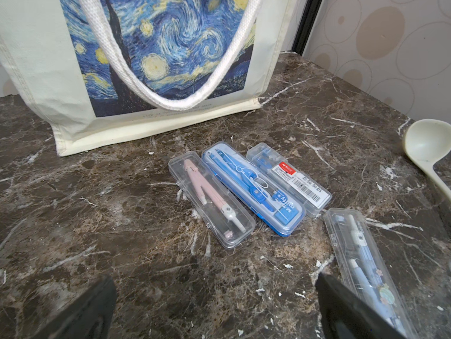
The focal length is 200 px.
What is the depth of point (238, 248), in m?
0.227
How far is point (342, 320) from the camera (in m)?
0.077
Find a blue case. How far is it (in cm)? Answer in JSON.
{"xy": [268, 201], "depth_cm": 25.2}
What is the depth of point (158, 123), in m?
0.310
